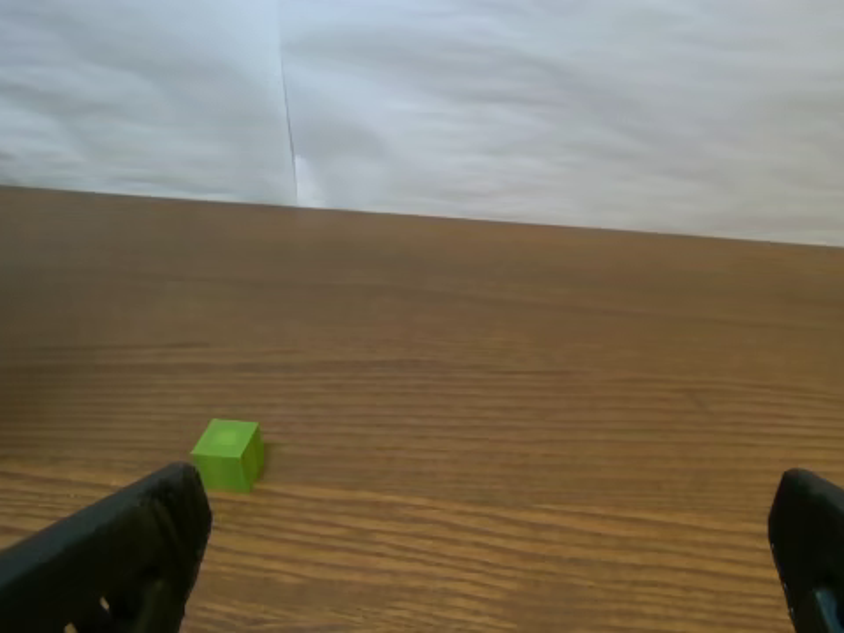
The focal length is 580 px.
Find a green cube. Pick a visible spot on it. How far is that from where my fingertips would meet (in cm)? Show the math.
Where the fingertips would meet: at (487, 499), depth ~ 9.9 cm
Green cube: at (229, 447), depth ~ 30.5 cm
Ahead = object depth - fingertip depth = 30.5 - 9.9 = 20.6 cm
Right of the fingertips ~ -13.7 cm
Down from the fingertips ~ 3.6 cm
Total distance = sqrt(ahead**2 + right**2 + down**2) = sqrt(20.6**2 + (-13.7)**2 + 3.6**2) = 25.0 cm
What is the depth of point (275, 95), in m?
0.58
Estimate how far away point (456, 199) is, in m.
0.63
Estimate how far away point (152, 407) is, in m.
0.36
